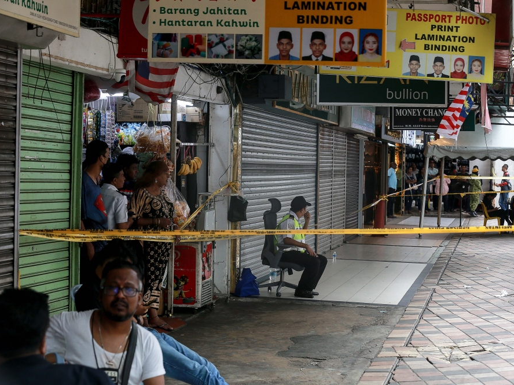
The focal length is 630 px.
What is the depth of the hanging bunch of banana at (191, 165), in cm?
824.2
